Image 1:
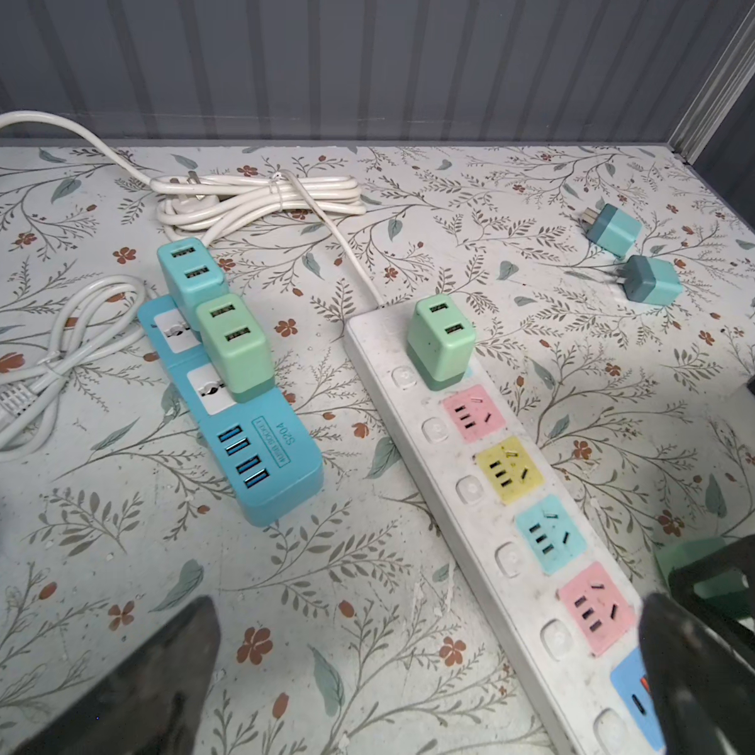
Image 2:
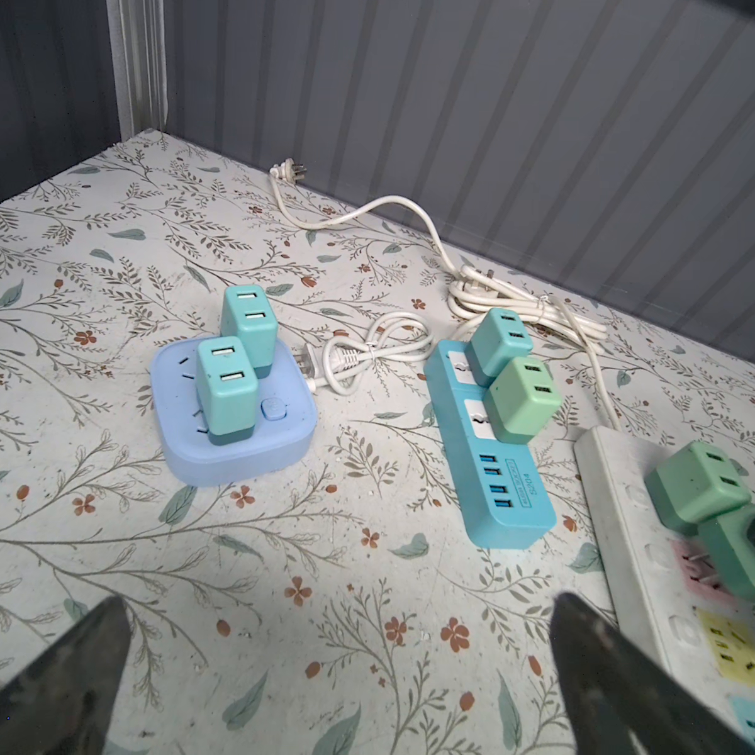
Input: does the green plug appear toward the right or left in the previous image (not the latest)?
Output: left
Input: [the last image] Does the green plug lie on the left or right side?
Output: right
